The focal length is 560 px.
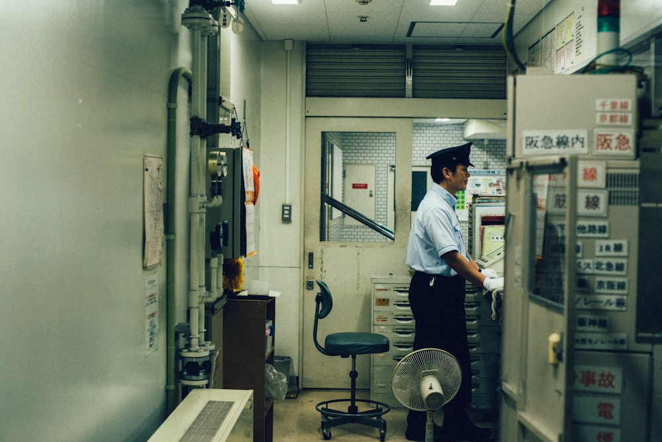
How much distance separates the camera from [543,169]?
5.48 feet

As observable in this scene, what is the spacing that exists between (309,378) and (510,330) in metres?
3.08

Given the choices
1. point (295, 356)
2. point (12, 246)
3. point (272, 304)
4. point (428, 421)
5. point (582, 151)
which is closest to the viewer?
point (12, 246)

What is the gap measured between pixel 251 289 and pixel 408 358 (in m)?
1.10

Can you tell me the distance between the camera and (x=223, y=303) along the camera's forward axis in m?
2.97

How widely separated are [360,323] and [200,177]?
8.19ft

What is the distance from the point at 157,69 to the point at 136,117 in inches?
12.3

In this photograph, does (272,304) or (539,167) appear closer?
(539,167)

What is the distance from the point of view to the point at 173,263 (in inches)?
100

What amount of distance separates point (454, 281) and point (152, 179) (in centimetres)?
196

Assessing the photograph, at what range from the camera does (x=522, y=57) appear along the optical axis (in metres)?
4.18

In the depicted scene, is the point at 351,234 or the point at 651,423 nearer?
the point at 651,423

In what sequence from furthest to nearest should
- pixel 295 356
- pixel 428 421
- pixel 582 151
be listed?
pixel 295 356 → pixel 428 421 → pixel 582 151

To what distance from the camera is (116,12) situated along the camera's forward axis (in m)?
2.00

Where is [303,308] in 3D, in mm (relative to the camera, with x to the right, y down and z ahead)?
(-230, 731, 4703)

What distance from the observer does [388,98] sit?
4629 mm

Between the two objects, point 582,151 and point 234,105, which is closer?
point 582,151

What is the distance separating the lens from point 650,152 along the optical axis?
1692 millimetres

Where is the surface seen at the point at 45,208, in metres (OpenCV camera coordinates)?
(-0.80, -0.04, 1.57)

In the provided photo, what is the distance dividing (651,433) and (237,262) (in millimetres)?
2128

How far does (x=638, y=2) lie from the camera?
7.93 ft

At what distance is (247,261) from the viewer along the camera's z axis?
4.09 metres

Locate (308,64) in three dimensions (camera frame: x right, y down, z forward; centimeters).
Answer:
(-19, -130, 467)
